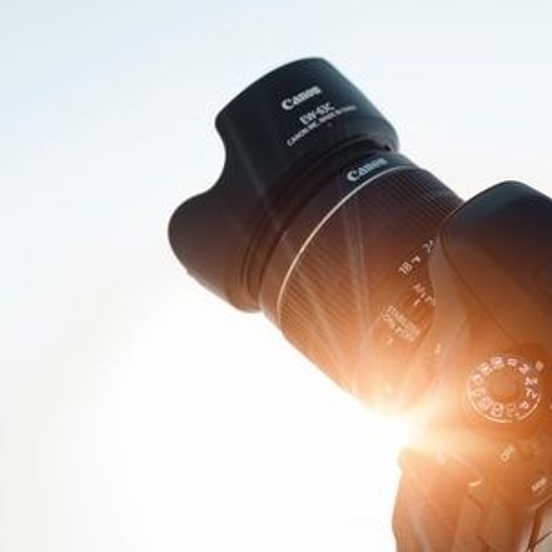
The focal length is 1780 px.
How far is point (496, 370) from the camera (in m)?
0.48
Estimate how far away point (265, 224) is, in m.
0.61
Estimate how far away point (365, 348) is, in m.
0.57
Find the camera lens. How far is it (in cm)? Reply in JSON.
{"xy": [321, 230], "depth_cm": 59.4}
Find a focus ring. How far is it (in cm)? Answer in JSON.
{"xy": [361, 266], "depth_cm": 57.7}
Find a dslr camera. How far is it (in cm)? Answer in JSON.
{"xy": [487, 327], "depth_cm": 49.2}
